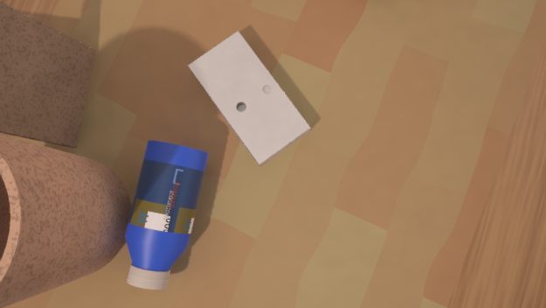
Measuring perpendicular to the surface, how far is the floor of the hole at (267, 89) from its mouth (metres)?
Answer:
approximately 0.003 m
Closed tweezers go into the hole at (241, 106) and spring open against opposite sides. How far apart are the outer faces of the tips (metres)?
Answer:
approximately 0.008 m
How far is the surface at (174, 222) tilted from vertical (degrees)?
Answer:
approximately 52 degrees
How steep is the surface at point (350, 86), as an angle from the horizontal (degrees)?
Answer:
approximately 0 degrees
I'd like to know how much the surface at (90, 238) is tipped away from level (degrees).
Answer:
approximately 89 degrees
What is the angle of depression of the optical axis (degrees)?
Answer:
approximately 83 degrees
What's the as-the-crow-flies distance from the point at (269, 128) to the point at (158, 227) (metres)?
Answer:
approximately 0.115 m
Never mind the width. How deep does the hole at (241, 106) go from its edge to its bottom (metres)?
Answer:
approximately 0.011 m
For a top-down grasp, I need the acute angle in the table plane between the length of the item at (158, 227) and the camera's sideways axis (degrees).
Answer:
approximately 79 degrees
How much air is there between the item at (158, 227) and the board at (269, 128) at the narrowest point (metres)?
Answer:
approximately 0.028 m
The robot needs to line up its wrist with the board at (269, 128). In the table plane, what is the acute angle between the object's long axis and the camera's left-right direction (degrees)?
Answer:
approximately 54 degrees
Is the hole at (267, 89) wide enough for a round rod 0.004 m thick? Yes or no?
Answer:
yes
